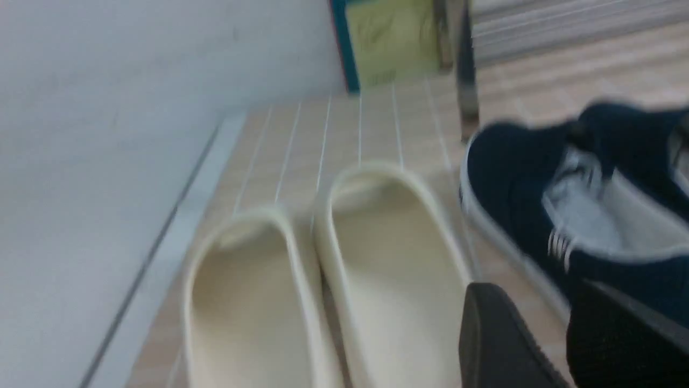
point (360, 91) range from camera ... 736 mm.
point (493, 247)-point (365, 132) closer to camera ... Point (493, 247).
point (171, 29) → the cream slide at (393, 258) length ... 534 mm.
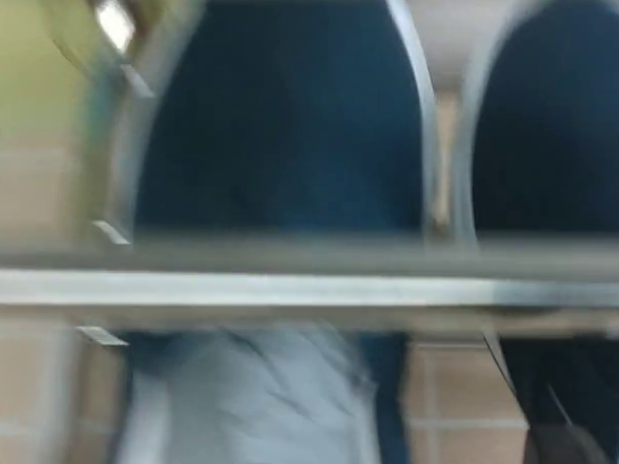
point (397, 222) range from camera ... 231 mm.
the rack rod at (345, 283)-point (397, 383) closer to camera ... The rack rod at (345, 283).
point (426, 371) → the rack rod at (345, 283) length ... 229 mm.
